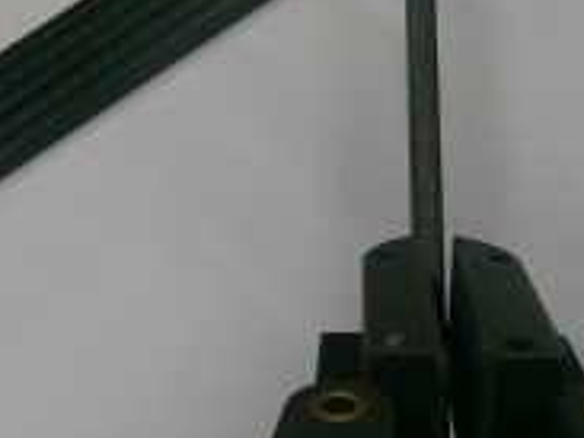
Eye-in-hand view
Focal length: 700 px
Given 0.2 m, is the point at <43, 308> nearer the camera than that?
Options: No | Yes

Yes

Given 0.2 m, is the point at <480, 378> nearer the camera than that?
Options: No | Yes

Yes

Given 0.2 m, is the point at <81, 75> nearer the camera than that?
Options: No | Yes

Yes

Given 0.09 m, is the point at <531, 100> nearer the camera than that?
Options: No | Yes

No

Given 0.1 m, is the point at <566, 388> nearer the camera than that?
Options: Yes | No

Yes

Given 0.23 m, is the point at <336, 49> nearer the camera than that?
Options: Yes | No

Yes

